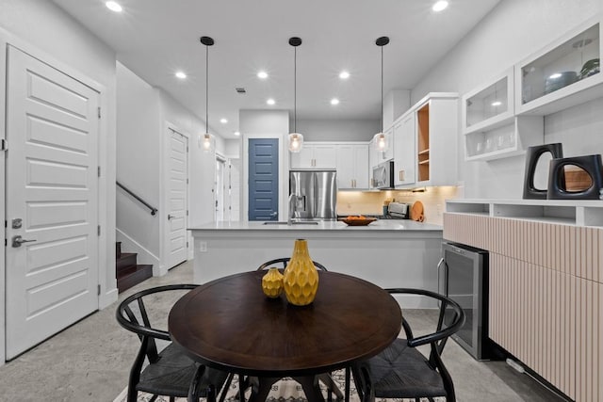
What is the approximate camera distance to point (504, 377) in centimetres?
197

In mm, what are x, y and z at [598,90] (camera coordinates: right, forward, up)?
(1639, 1582, 608)

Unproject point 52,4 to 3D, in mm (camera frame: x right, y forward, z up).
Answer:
(-2211, 2545, 1747)

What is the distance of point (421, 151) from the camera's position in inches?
137

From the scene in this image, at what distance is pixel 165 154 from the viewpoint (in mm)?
4672

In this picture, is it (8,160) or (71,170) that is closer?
(8,160)

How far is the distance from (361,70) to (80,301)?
4222 millimetres

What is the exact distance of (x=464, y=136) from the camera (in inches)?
111

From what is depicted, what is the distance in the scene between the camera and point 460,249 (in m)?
2.38

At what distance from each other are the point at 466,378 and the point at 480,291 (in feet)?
2.00

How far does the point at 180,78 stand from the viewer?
418cm

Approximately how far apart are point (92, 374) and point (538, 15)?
13.6 feet

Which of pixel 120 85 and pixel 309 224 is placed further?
pixel 120 85

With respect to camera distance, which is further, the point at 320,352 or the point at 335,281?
the point at 335,281

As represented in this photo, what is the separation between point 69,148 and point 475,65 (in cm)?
403

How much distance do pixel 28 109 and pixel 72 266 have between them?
144cm

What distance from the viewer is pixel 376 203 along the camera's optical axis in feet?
19.9

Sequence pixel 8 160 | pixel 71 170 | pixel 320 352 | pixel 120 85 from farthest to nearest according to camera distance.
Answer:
pixel 120 85 > pixel 71 170 > pixel 8 160 > pixel 320 352

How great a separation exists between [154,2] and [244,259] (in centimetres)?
261

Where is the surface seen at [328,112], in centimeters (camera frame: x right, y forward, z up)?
(54, 573, 177)

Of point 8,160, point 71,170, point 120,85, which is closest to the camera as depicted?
point 8,160

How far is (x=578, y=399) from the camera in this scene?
1.41 meters

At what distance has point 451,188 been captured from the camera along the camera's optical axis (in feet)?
11.0
